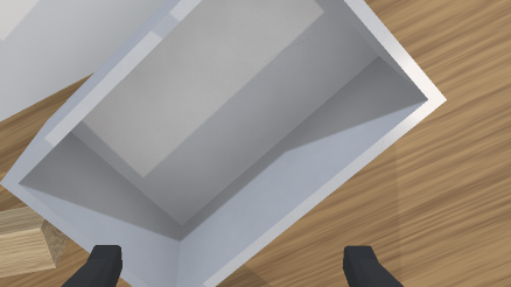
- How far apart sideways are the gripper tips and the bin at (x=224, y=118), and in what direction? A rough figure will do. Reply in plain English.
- 5 mm left, more or less.
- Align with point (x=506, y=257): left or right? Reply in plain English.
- I'm going with right.
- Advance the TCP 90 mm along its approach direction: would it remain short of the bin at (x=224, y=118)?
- yes
